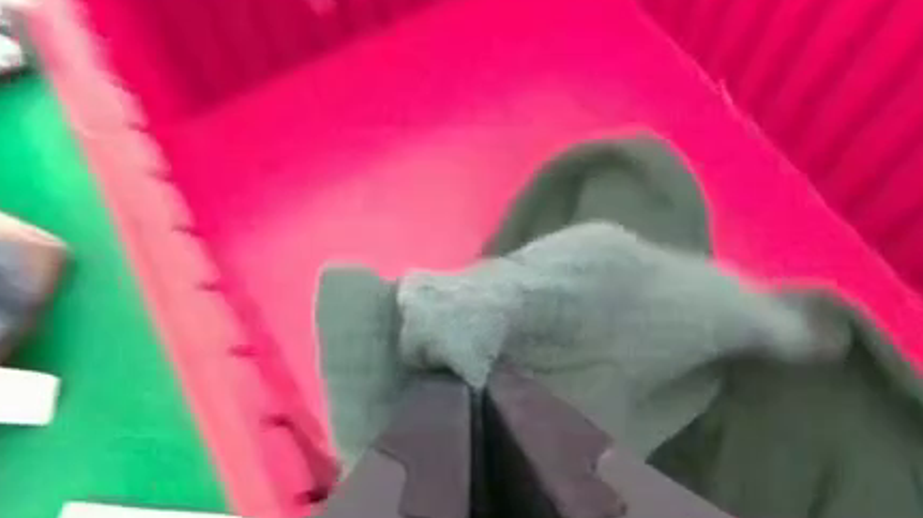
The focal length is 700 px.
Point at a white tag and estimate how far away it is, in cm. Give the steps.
Location: (3, 394)
Endpoints: (3, 422), (8, 369)
Span in the image = √((8 - 3)² + (422 - 369)²) = 53 px
Actual span ≈ 3.6 cm
Depth = focal length · actual span / span in the image = 700 · 3.6 / 53 = 47.5 cm
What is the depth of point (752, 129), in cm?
50.7
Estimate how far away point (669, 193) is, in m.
0.481
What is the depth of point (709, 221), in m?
0.484
